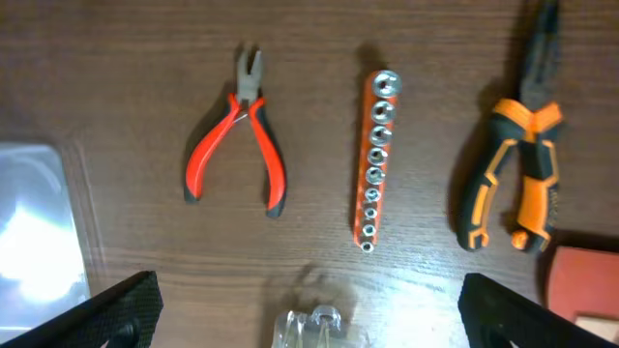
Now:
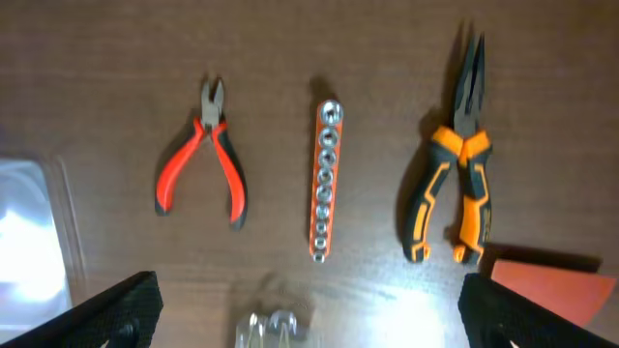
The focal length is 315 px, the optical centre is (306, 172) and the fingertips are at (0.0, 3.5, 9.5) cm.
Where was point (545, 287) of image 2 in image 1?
[612, 276]
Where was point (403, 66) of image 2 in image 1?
[463, 30]
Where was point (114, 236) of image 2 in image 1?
[137, 227]
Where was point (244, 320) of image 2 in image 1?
[281, 317]
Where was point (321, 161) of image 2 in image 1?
[371, 138]
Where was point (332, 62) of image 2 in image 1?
[384, 27]
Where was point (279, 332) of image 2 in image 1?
[318, 328]
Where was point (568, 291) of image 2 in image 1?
out of view
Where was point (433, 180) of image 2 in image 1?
[496, 158]
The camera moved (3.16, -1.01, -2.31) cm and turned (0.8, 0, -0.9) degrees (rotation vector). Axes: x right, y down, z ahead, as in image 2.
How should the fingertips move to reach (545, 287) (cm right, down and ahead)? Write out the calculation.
Match in image 1: (612, 276)
Lens distortion: small
With the camera's turn undone = (612, 276) rotated by (-0.8, 0, 0.9) degrees = (612, 286)
Parallax in x = 612 - 545 = 67 px
Pixels from centre = 612 - 306 = 306 px
Depth = (focal length × move right - pixels from centre × move ahead) / parallax = (315 × 3.16 - 306 × (-2.31)) / 67 = (995.4 - (-706.86)) / 67 = 1702.26 / 67 = 25.4 cm
Right of the camera ≈ 19.5 cm
Down from the camera ≈ 9.4 cm
Offset = (right, down, depth) - fingertips = (19.5, 9.4, 25.4) - (0.0, 3.5, 9.5) = (19.5, 5.9, 15.9) cm
Is that point where the fingertips would close? no
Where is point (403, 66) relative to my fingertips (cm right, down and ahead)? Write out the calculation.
Match in image 1: (463, 30)
Lens distortion: small
With the camera's turn undone = (463, 30) rotated by (-0.8, 0, 0.9) degrees = (464, 38)
Parallax in x = 464 - 403 = 61 px
Pixels from centre = 464 - 306 = 158 px
Depth = (focal length × move right - pixels from centre × move ahead) / parallax = (315 × 3.16 - 158 × (-2.31)) / 61 = (995.4 - (-364.98)) / 61 = 1360.38 / 61 = 22.3 cm
Right of the camera = (x - centre x) × depth / focal length = (403 - 306) × 22.3 / 315 = 6.9 cm
Down from the camera = (y - centre y) × depth / focal length = (66 - 172) × 22.3 / 315 = -7.5 cm
Offset = (right, down, depth) - fingertips = (6.9, -7.5, 22.3) - (0.0, 3.5, 9.5) = (6.9, -11.0, 12.8) cm
Is that point where the fingertips would close? no
